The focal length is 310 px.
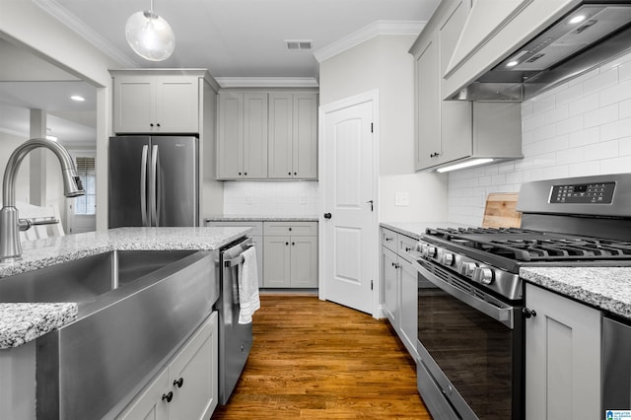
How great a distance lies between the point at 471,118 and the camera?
81.4 inches

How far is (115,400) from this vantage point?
0.72m

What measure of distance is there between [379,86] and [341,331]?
7.66 feet

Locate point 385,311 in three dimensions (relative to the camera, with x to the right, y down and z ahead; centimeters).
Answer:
(65, 94, 293)

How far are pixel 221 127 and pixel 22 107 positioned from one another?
4082mm

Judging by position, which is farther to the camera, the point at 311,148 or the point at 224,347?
the point at 311,148

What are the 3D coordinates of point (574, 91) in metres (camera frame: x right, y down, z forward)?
(1.33, -0.61, 1.62)

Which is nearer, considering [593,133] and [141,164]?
[593,133]

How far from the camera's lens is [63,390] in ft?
1.80

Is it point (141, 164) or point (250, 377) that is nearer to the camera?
point (250, 377)

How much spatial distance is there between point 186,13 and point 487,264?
3264 millimetres

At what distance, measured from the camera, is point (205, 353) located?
56.5 inches

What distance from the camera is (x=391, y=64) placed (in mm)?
3092

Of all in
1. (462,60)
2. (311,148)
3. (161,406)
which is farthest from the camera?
(311,148)

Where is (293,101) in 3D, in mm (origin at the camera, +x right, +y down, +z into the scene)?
(-299, -1468, 4242)

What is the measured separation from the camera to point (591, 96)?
4.98 ft

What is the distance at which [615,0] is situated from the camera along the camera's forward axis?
1040 mm

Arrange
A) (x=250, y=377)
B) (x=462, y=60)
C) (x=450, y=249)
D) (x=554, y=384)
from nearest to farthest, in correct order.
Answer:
(x=554, y=384), (x=450, y=249), (x=462, y=60), (x=250, y=377)

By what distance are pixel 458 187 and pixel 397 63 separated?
4.43ft

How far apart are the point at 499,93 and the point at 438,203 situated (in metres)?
1.36

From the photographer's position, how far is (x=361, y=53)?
326cm

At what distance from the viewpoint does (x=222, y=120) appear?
4262 millimetres

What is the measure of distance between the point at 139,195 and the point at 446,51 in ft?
10.7
